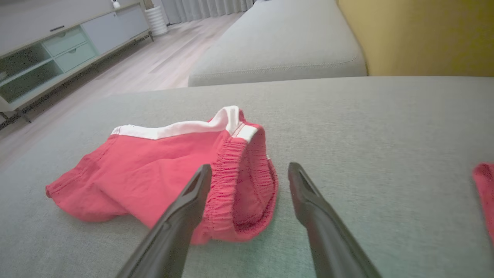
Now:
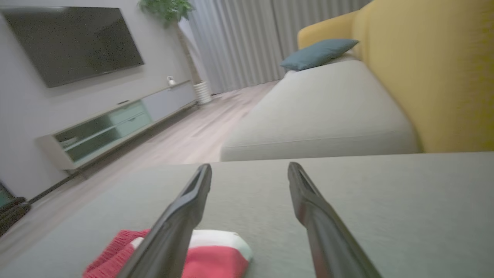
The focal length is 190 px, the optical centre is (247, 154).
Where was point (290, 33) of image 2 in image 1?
out of view
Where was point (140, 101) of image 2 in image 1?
[80, 27]
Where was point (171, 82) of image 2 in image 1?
[116, 5]
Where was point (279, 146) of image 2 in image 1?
[248, 73]
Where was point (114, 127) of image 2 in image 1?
[52, 60]
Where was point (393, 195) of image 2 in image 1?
[338, 98]
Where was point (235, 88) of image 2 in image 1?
[195, 17]
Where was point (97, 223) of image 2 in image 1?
[71, 141]
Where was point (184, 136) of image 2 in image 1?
[140, 72]
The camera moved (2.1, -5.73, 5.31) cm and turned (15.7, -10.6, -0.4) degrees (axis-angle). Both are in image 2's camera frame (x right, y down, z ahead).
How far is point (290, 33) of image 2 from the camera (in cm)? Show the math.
In image 1: out of view, so can't triangulate
Depth ≈ 317.9 cm
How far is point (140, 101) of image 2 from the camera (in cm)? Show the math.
In image 1: (80, 27)
Lens distortion: too large to triangulate
Depth ≈ 232.5 cm
